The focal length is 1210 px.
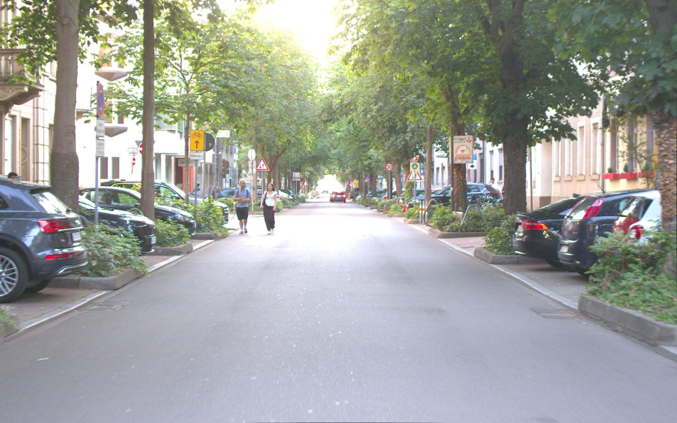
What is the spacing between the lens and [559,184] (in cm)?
5315

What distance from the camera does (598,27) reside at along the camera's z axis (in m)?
14.5

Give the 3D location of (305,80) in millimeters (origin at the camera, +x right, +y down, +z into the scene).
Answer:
(-1696, -7075, 67767)

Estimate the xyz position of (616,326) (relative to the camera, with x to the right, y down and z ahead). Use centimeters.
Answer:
(316, 134, 1359)

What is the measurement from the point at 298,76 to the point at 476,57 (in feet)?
136

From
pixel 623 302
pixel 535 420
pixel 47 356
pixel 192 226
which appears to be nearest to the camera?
pixel 535 420

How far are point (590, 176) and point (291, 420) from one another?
39.7 metres

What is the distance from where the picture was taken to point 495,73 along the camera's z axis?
2663cm

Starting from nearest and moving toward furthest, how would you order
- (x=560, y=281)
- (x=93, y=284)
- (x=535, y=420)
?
1. (x=535, y=420)
2. (x=93, y=284)
3. (x=560, y=281)

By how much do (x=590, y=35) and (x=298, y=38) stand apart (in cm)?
5432

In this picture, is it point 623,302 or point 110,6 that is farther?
point 110,6

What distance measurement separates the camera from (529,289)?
19.8 m

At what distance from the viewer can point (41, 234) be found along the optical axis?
51.8 feet

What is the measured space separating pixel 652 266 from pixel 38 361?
7837 millimetres

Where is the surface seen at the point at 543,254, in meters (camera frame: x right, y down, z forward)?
(3.73, 0.84, 21.76)

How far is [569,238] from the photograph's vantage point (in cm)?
1996

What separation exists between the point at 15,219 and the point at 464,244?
19214mm

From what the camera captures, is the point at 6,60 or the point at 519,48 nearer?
the point at 519,48

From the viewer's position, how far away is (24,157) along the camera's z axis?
128ft

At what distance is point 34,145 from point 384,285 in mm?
22830

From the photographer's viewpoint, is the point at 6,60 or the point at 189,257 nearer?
the point at 189,257

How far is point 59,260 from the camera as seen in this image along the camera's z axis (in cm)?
1594

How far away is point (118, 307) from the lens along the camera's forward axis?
16.7 meters
